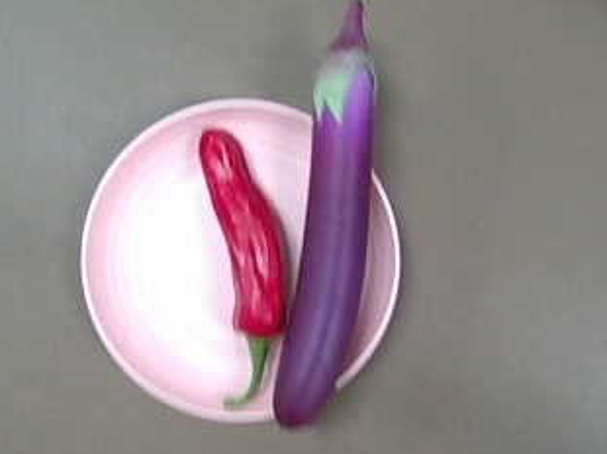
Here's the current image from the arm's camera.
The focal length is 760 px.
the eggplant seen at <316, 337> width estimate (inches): 1.5
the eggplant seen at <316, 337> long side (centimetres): 26.3
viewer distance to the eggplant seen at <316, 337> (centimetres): 44.2
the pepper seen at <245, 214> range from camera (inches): 18.1
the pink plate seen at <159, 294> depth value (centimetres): 48.8
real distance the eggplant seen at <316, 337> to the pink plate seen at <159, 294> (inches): 4.5
